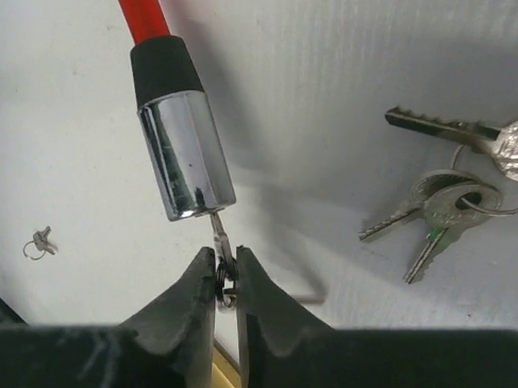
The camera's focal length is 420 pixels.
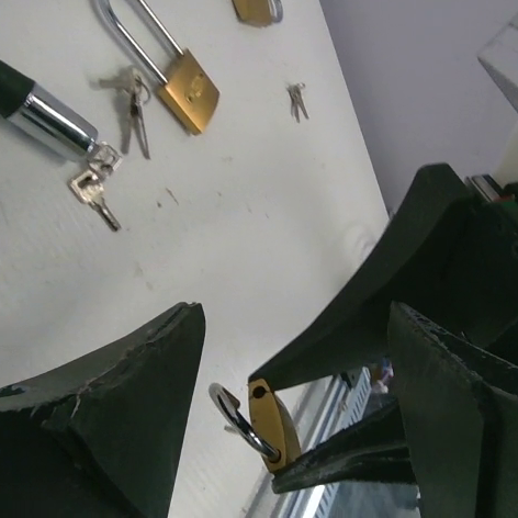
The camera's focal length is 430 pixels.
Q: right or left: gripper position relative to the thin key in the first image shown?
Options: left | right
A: left
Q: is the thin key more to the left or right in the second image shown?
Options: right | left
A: left
